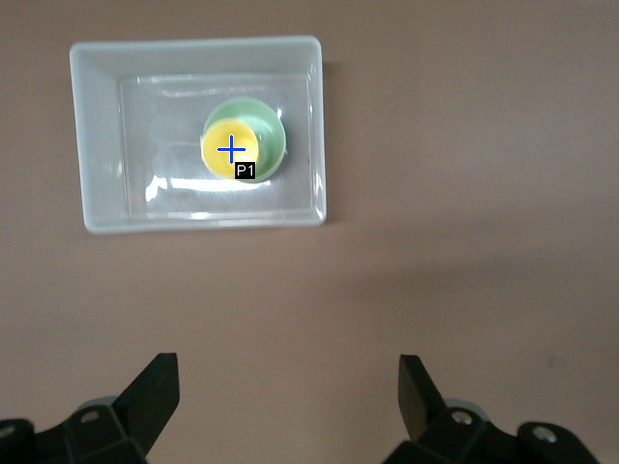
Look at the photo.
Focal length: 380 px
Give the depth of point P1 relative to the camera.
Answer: Roughly 50.4 cm.
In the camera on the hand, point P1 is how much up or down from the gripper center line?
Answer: 14.9 cm up relative to the gripper axis.
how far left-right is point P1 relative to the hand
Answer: Maybe 9.9 cm to the left.
